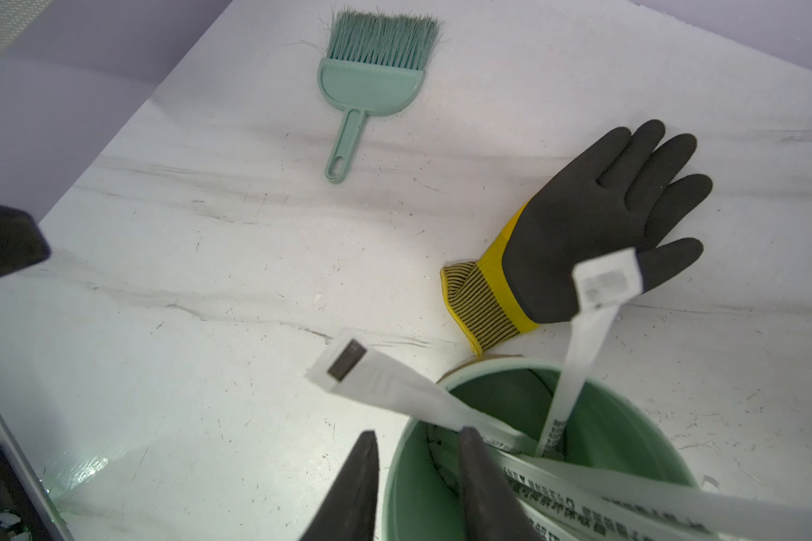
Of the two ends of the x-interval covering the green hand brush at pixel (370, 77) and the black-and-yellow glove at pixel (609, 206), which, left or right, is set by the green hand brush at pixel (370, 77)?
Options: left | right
left
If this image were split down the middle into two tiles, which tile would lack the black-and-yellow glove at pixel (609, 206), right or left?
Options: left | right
left
